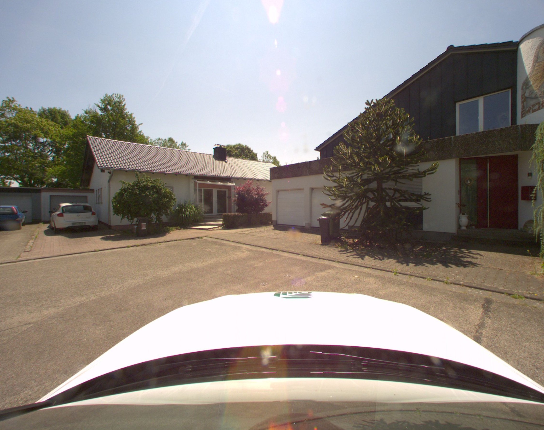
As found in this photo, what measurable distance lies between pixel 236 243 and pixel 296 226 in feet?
15.6

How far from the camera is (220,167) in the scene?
20.5m

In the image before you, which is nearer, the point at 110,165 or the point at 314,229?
the point at 314,229

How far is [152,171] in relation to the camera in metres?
15.0

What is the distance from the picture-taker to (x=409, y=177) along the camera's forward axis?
7259 millimetres

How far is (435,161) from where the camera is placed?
7.87 m

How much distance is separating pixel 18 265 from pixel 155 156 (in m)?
12.9

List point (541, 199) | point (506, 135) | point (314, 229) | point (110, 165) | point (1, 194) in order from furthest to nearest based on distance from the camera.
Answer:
point (1, 194) > point (110, 165) > point (314, 229) > point (506, 135) > point (541, 199)

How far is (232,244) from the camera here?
30.1ft

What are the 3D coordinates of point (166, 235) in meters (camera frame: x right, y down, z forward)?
(-5.20, 0.98, 12.04)

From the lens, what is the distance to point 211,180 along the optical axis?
17916 millimetres

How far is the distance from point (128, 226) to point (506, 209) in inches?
729

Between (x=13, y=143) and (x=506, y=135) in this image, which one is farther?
(x=13, y=143)

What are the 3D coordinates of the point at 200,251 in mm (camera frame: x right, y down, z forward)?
(-2342, 1171, 7950)

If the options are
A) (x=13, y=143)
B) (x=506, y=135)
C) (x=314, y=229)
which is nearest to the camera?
(x=506, y=135)

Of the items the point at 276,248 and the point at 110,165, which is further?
the point at 110,165

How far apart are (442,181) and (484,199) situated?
1.56 m

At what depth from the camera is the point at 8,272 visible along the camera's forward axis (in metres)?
6.02

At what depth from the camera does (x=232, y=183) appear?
19344 millimetres

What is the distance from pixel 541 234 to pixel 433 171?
4.46 meters

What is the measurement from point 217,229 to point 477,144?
12705 mm

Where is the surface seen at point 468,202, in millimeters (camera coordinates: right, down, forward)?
(7081, -428, 7854)

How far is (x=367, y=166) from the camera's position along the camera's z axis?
27.1ft
